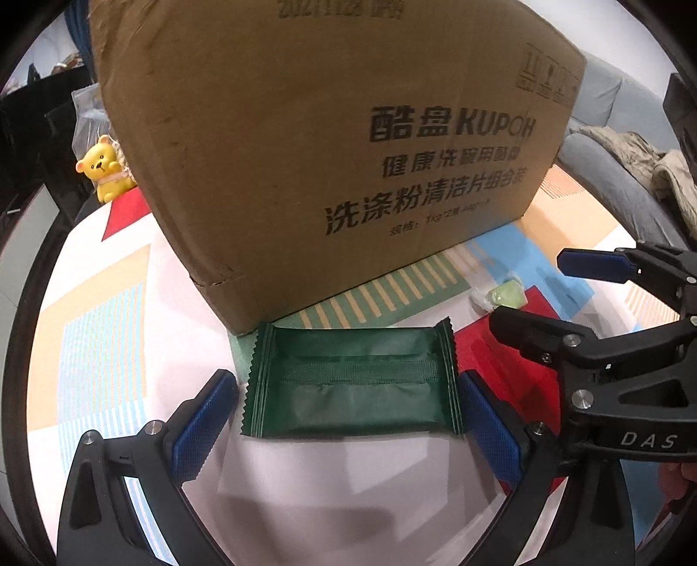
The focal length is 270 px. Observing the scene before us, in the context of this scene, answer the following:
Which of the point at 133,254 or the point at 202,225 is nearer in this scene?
the point at 202,225

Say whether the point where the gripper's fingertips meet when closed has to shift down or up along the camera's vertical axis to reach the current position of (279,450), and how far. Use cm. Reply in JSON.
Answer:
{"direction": "down", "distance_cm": 3.1}

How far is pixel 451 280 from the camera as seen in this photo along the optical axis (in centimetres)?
14.8

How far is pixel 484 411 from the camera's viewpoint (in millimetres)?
81

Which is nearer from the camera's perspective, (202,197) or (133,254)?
(202,197)

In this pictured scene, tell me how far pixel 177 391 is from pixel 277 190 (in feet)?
0.36

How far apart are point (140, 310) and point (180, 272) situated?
0.125ft

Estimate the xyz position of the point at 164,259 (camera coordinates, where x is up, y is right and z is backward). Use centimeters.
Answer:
(2.7, -13.2, -16.2)

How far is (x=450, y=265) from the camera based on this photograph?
6.07 inches

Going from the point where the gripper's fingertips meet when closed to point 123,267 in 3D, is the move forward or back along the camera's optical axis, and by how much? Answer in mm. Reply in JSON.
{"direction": "forward", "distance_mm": 29}

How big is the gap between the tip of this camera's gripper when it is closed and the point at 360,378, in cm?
2.4

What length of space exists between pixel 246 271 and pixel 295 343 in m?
0.04

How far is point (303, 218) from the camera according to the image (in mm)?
86

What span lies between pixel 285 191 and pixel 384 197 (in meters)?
0.04

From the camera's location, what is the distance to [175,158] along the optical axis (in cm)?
4.9

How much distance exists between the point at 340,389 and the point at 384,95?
4.18 inches

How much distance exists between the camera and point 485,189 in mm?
123

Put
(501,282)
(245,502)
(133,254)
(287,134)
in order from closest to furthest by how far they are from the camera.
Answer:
(287,134), (245,502), (501,282), (133,254)

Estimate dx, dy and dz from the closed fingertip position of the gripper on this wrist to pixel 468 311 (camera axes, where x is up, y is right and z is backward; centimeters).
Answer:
(2.6, 6.8, -0.6)

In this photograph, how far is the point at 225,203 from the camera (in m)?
0.07

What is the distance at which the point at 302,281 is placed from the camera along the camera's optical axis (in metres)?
0.11

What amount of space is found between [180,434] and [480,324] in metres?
0.14

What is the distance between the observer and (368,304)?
0.14 m

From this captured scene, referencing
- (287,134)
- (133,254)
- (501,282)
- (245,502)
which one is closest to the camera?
(287,134)

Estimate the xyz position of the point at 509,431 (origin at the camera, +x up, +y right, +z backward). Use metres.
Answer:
(-0.043, 0.051, -0.065)

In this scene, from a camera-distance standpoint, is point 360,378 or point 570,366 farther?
point 360,378

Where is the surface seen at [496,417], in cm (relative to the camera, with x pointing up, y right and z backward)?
(-4.1, 5.1, -7.3)
